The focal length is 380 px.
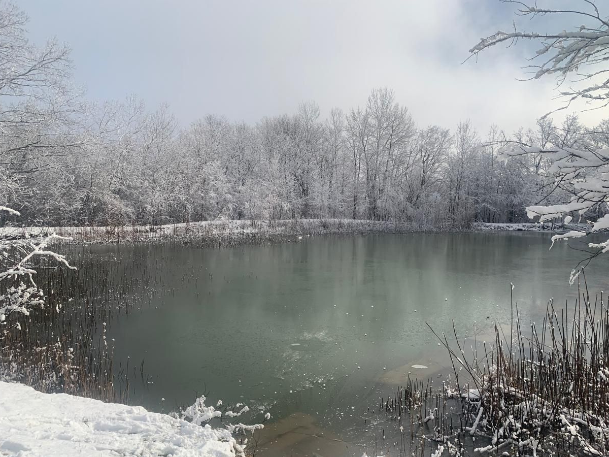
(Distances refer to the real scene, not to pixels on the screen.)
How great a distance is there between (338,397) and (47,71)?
1111 cm

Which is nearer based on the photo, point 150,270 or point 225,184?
point 150,270

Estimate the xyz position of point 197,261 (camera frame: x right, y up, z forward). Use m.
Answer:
(-3.96, -1.23, 14.07)

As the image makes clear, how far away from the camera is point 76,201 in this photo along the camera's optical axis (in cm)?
2113

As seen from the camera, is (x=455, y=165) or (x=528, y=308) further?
(x=455, y=165)

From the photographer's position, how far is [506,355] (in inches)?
225

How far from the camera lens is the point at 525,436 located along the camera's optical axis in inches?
136

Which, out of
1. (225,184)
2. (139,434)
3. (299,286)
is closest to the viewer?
(139,434)

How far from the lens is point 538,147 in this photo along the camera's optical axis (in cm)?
204

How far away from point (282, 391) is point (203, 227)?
19.3 m

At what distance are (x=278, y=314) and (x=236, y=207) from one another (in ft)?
73.9

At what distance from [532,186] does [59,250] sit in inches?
1353

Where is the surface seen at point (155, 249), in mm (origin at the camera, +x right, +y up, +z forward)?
(-6663, -916, 17033)

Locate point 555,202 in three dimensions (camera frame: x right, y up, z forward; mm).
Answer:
(18298, 1904, 27299)

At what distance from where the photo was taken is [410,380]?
4.92 m

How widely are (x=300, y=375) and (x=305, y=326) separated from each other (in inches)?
83.6

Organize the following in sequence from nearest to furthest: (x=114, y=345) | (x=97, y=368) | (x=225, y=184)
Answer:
1. (x=97, y=368)
2. (x=114, y=345)
3. (x=225, y=184)

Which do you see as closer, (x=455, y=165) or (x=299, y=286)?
(x=299, y=286)

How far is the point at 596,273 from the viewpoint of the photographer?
11.7 metres

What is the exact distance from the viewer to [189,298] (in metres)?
9.21

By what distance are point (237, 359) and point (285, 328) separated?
62.4 inches

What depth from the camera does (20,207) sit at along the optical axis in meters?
19.2

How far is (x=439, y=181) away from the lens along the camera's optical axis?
33.2 metres
